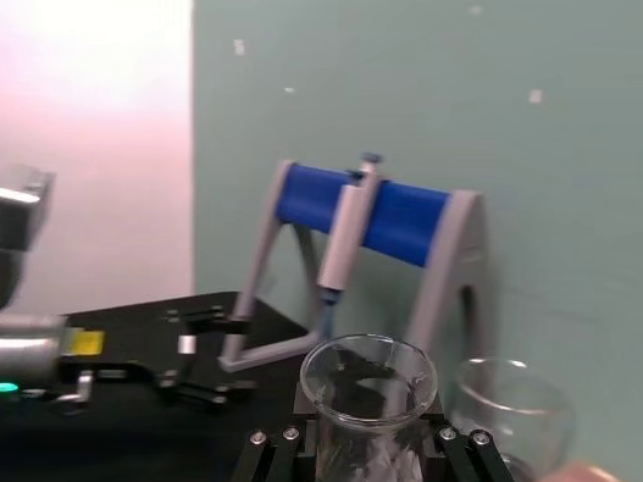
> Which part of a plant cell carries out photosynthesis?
The chloroplast
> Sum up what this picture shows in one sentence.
It shows a lab-like robot workspace with clear containers, a pipette on a stand and a second robot arm.
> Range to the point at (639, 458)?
0.377 m
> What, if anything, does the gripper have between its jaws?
It has a clear, open-topped container between its black jaws.
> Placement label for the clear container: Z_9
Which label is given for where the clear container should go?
Z_9
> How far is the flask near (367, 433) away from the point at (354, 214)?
0.334 m
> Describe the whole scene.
A black gripper in the foreground has a clear container between its jaws, with another clear vessel to the right. Behind them, a pipette hangs on a blue and grey stand in front of a pale green wall. On the left, part of another robot arm with a black gripper is visible above a dark surface.
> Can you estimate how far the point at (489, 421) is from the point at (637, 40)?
0.316 m
